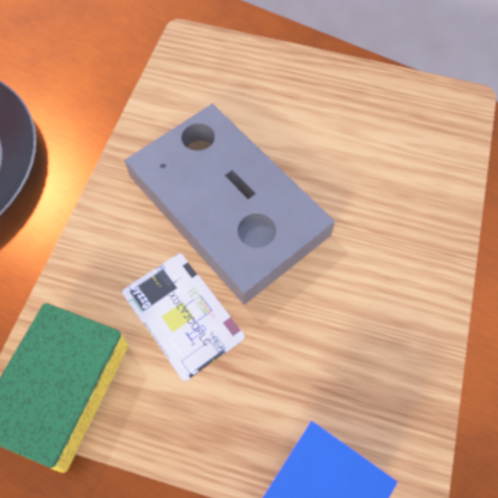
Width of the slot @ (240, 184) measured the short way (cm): 0.8
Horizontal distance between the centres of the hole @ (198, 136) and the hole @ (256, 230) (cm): 10.0
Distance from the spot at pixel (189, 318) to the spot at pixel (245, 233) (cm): 7.7
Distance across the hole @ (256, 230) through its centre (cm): 2.9
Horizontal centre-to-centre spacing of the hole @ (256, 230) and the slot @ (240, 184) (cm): 4.3
